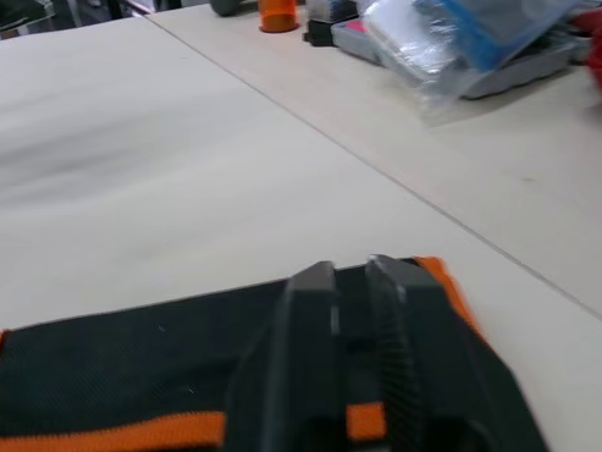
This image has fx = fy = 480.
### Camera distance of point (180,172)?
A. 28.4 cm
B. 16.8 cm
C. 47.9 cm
A

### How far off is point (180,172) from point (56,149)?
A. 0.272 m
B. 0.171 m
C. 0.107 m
C

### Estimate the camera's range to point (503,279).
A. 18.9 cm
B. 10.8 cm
A

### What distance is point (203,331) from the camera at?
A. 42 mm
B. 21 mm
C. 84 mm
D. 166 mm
D

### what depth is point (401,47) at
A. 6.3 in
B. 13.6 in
B

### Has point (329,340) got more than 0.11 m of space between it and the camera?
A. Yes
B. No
B

